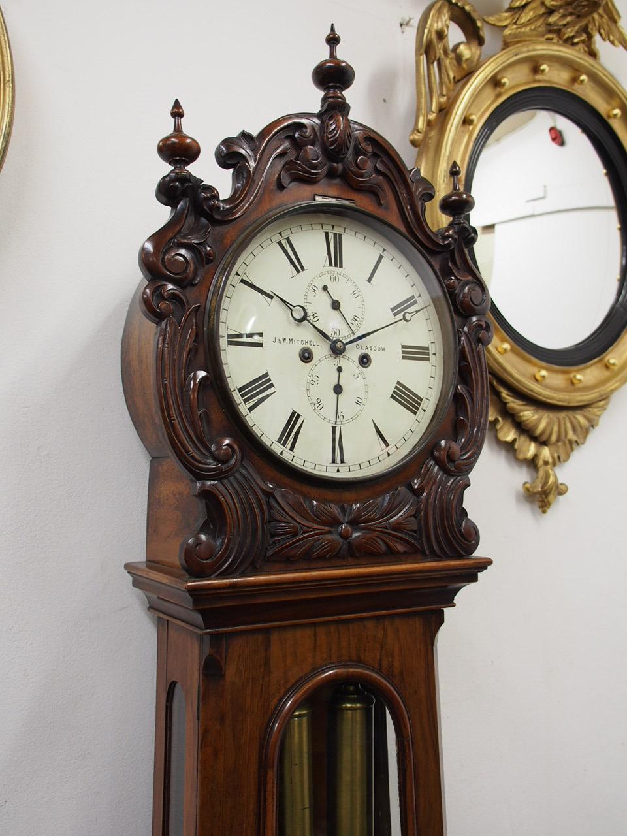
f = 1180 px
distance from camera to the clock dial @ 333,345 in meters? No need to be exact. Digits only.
1.4

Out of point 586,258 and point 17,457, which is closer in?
point 17,457

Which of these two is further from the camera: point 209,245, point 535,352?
point 535,352

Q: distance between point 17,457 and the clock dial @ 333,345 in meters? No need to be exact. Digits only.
0.4

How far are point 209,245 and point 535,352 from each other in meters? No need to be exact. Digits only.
0.7

